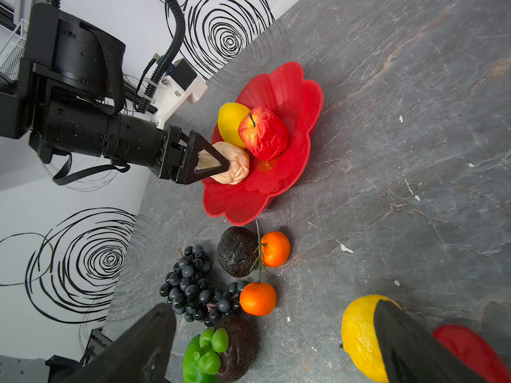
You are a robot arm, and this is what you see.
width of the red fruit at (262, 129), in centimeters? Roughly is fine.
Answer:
Approximately 7 cm
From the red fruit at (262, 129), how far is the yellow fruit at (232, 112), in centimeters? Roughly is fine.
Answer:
Approximately 9 cm
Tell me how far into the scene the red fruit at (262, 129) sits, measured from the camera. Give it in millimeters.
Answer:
Approximately 301 mm
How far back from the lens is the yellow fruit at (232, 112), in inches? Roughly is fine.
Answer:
Approximately 14 in
